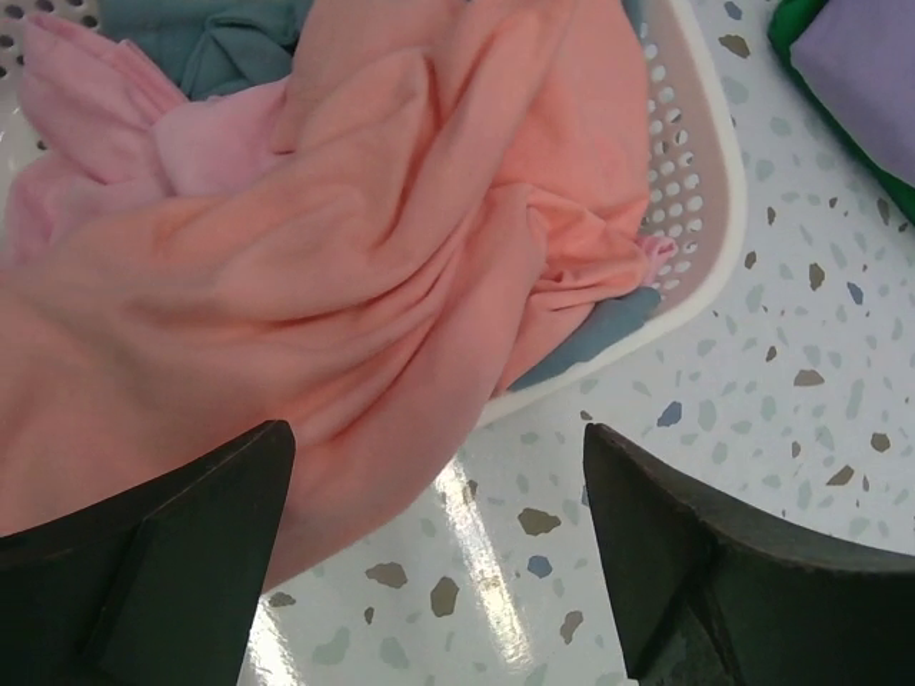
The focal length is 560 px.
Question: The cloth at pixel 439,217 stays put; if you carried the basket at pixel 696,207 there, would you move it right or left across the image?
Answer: left

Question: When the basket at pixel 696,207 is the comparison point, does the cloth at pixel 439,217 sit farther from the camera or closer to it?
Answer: closer

